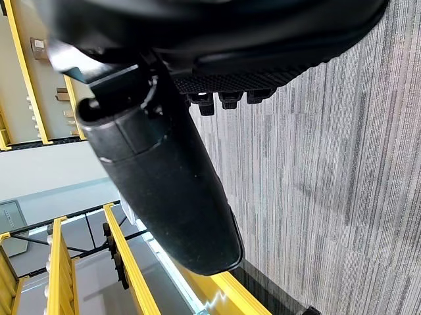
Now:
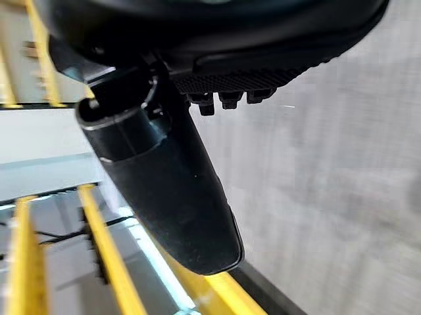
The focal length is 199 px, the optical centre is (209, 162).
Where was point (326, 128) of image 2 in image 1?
[286, 146]
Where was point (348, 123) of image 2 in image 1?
[298, 141]
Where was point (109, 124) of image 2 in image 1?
on the gripper
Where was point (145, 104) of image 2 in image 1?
on the gripper
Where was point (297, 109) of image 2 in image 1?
[266, 133]
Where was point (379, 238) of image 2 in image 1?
[332, 230]
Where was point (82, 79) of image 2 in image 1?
on the gripper
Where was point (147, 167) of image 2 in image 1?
on the gripper
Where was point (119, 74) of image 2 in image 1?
on the gripper
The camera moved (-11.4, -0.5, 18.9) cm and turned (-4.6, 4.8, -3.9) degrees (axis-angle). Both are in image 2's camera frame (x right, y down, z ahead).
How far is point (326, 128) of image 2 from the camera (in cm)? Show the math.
Same point in image 1: (286, 146)
Lens distortion: small
With the camera's turn undone = (286, 146) rotated by (4.6, -4.8, 3.9) degrees = (269, 135)
Shift in x = 269 − 326 = -57 px
Pixels from centre = 269 − 209 = 60 px
Depth = (focal length × move right − pixels from centre × move ahead) ÷ shift = (199 × (-11.4) − 60 × 18.9) ÷ (-57) = (-2268.6 − 1134) ÷ (-57) = -3402.6 ÷ (-57) = 59.7 cm
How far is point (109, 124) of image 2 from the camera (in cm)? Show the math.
Same point in image 1: it moves with the camera, so can't triangulate
Estimated depth ≈ 4.9 cm
